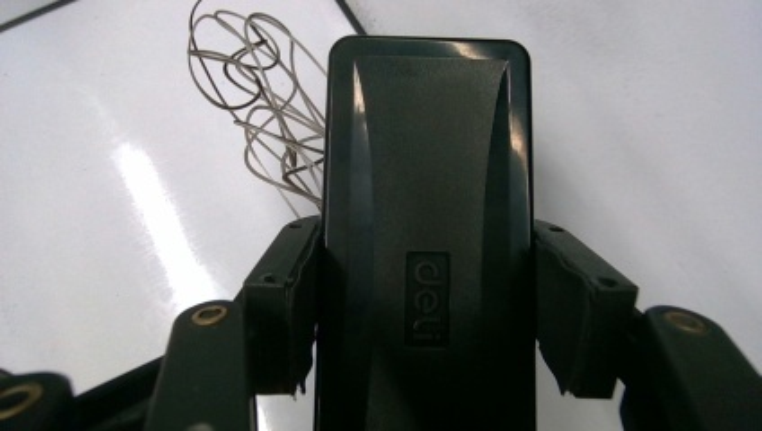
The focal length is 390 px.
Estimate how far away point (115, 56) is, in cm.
15.4
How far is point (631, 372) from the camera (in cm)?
6.3
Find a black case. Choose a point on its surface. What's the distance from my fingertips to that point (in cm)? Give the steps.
Where the fingertips would meet: pixel (410, 245), depth ≈ 11.2 cm
Black case: pixel (426, 318), depth ≈ 7.6 cm
Ahead = object depth - fingertip depth = 7.6 - 11.2 = -3.6 cm
Right of the fingertips ≈ 0.0 cm
Down from the fingertips ≈ 1.2 cm
Total distance = √(ahead² + right² + down²) = √((-3.6)² + 0.0² + 1.2²) = 3.8 cm
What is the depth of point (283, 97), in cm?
14.9
